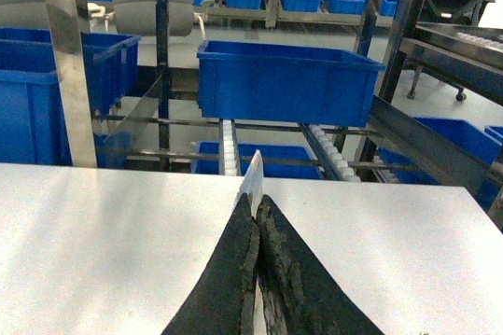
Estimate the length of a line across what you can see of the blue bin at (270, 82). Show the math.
True size ~ 44.9 cm
Opposite edges: (200, 78), (372, 89)
Size in the image = sqrt((372 - 200)**2 + (89 - 78)**2) = 172 px
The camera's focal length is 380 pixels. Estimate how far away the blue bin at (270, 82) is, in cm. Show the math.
Depth = focal length * true size / size in the image = 380 * 44.9 / 172 = 99.2 cm
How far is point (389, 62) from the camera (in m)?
1.179
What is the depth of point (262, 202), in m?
0.092
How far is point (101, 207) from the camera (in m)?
0.487
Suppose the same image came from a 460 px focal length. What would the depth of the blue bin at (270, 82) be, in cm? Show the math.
Depth = focal length * true size / size in the image = 460 * 44.9 / 172 = 120.1 cm
